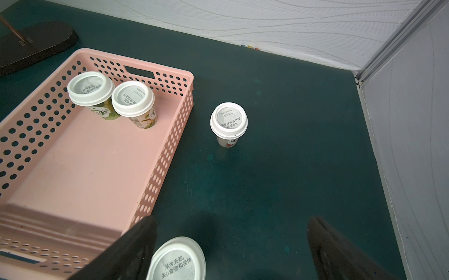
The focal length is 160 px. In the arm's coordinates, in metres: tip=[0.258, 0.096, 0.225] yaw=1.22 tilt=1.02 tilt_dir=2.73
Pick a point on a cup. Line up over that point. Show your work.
Cup: at (177, 260)
Where the gripper would land: (216, 235)
Offset right in the picture ~ -0.050 m
Offset up in the picture ~ -0.028 m
Picture right, in the arm's axes = (cos(yaw), sin(yaw)) = (cos(1.22), sin(1.22)) = (0.344, 0.939)
Picture up, in the arm's axes = (-sin(yaw), cos(yaw)) = (-0.939, 0.344)
Move = offset right * picture right + offset up * picture up = -0.050 * (0.344, 0.939) + (-0.028) * (-0.939, 0.344) = (0.009, -0.057) m
New position = tip + move = (0.258, 0.096) + (0.009, -0.057) = (0.267, 0.039) m
Distance to move = sqrt(0.009**2 + (-0.057)**2) = 0.058 m
Lined up before the move (within 0.02 m)? 0.058 >= 0.02, so no
